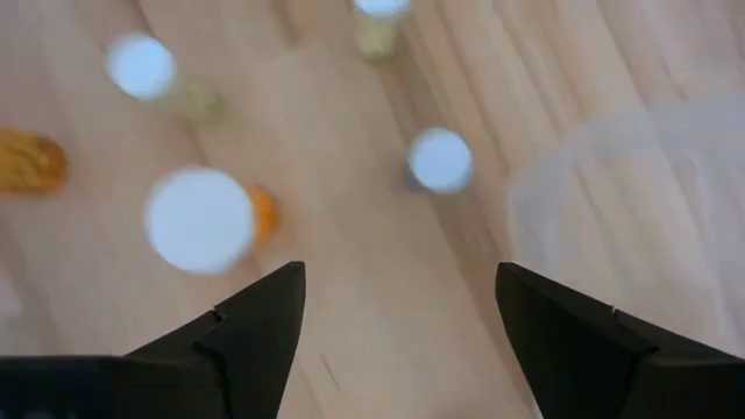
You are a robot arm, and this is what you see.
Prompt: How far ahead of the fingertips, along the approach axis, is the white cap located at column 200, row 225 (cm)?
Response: approximately 5.0 centimeters

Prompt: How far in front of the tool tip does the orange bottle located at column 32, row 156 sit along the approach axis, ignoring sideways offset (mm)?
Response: approximately 102 millimeters

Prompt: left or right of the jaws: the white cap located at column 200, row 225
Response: left

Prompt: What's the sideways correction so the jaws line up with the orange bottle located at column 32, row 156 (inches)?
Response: left: 7.6 inches

